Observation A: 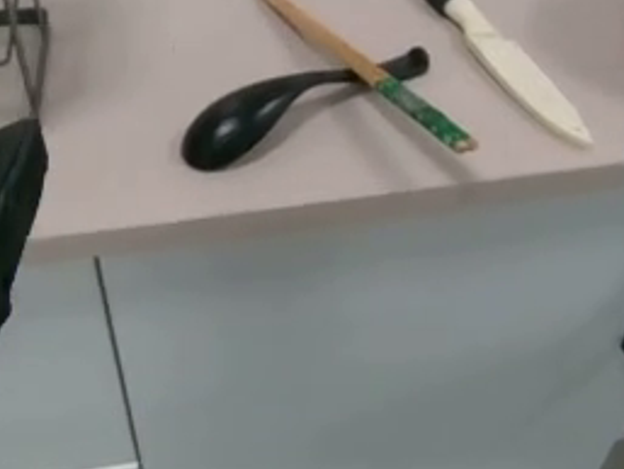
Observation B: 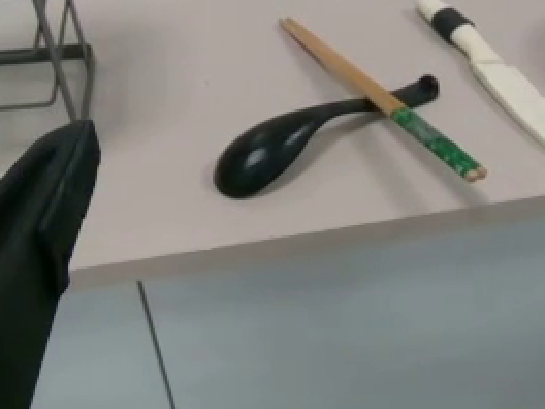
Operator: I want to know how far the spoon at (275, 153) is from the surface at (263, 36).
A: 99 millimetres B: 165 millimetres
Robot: B
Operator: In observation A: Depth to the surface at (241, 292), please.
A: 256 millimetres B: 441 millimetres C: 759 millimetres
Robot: B
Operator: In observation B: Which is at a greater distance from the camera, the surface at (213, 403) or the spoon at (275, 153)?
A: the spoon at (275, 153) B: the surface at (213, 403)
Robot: B
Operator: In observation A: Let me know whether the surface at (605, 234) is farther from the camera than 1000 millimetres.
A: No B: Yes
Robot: A
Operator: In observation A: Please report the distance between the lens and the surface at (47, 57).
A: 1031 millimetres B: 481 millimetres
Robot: B
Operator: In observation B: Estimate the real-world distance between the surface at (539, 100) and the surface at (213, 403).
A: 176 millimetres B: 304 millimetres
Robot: B
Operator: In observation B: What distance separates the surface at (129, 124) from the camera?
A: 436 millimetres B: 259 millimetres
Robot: A
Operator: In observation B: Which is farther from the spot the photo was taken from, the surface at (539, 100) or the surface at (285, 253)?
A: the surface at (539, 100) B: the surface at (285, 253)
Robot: A
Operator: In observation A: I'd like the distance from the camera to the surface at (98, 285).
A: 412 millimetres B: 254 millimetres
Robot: A
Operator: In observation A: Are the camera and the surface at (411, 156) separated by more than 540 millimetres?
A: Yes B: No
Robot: B
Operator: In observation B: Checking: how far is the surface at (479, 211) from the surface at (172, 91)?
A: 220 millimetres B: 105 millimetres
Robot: A
